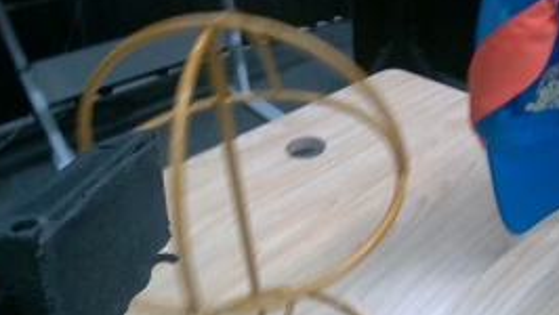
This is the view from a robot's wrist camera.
**Question:** closer one? point 215,7 / point 45,66
Tell me briefly.
**Answer:** It's point 45,66.

**Question:** Could you figure out which of point 192,118 and point 379,64 is farther away? Tell me briefly.
**Answer:** Point 192,118.

**Question:** Find the distance between point 110,24 and the camera. I need it in m. Tell me briefly.
**Answer:** 1.8 m from the camera.

**Question:** Which is farther away in this picture, point 51,13 or point 156,114? Tell me briefly.
**Answer:** That's point 156,114.

**Question:** Distance, point 215,7 to point 45,66? I need it in m. Tell me briefly.
**Answer:** roughly 0.8 m

**Question:** Now find how far point 156,114 is from point 110,24. I need it in m. Tell me briefly.
**Answer:** roughly 0.4 m

**Question:** what is distance between point 192,118 and point 51,13
I need it in m. Tell me briefly.
**Answer:** Roughly 0.6 m.

